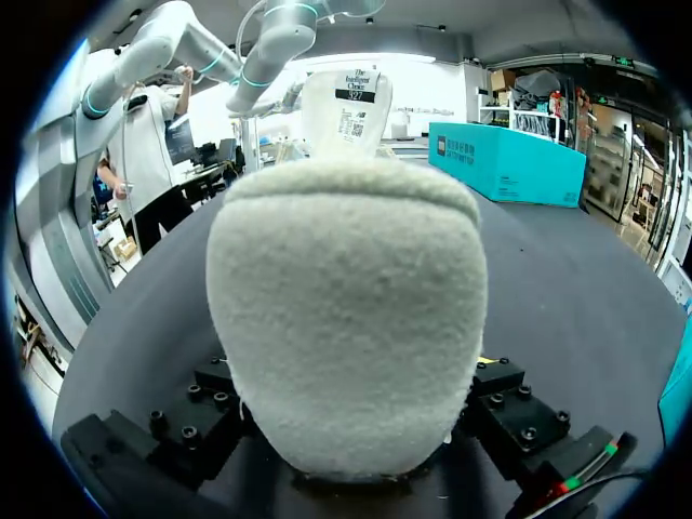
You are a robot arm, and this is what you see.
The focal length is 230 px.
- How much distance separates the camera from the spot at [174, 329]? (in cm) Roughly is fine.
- 15 cm
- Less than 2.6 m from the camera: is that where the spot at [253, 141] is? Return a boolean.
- true
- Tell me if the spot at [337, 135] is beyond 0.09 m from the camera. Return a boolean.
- true
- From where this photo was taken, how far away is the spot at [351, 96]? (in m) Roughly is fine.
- 0.13 m
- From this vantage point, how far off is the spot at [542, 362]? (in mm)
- 108 mm
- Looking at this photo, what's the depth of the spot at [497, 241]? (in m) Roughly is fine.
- 0.24 m
